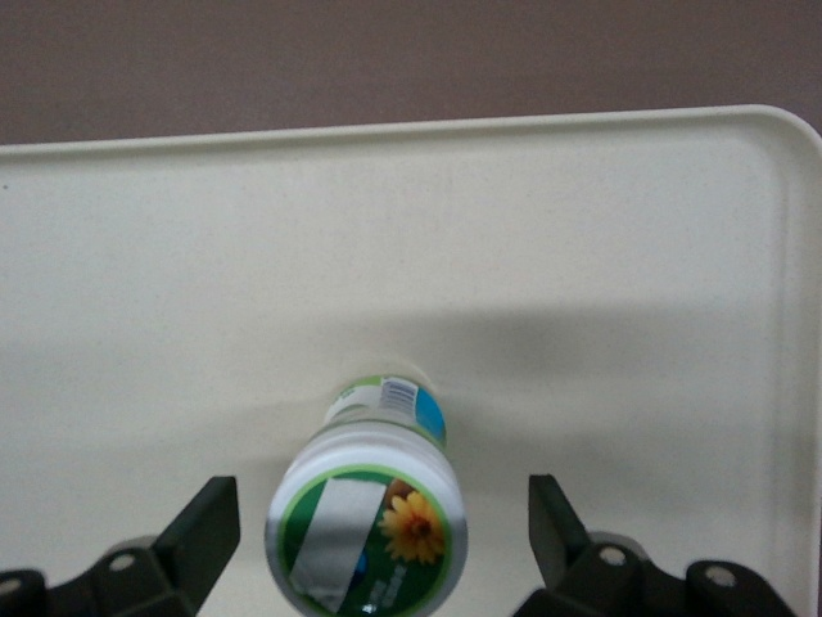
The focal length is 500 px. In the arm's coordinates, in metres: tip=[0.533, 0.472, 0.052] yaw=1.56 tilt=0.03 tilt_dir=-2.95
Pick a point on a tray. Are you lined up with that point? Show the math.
Tray: at (385, 257)
Where the gripper would land: (386, 479)
Offset right in the image ≈ -0.003 m
Offset up in the image ≈ 0.069 m
Image right, in the arm's axes = (cos(yaw), sin(yaw)) = (cos(1.56), sin(1.56)) = (0.011, 1.000)
Image up, in the arm's axes = (-sin(yaw), cos(yaw)) = (-1.000, 0.011)
Move = offset right * image right + offset up * image up = -0.003 * (0.011, 1.000) + 0.069 * (-1.000, 0.011) = (-0.069, -0.002) m
New position = tip + move = (0.533, 0.472) + (-0.069, -0.002) = (0.464, 0.470) m
Distance to move = sqrt((-0.069)^2 + (-0.002)^2) = 0.069 m
Lined up (within 0.02 m)? 0.069 >= 0.02, so no
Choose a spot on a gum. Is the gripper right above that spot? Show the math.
Gum: at (367, 531)
Where the gripper would land: (386, 479)
Offset right in the image ≈ -0.003 m
Offset up in the image ≈ -0.002 m
Image right, in the arm's axes = (cos(yaw), sin(yaw)) = (cos(1.56), sin(1.56)) = (0.011, 1.000)
Image up, in the arm's axes = (-sin(yaw), cos(yaw)) = (-1.000, 0.011)
Move = offset right * image right + offset up * image up = -0.003 * (0.011, 1.000) + (-0.002) * (-1.000, 0.011) = (0.002, -0.003) m
New position = tip + move = (0.533, 0.472) + (0.002, -0.003) = (0.535, 0.469) m
Distance to move = sqrt(0.002^2 + (-0.003)^2) = 0.004 m
Lined up (within 0.02 m)? 0.004 < 0.02, so yes
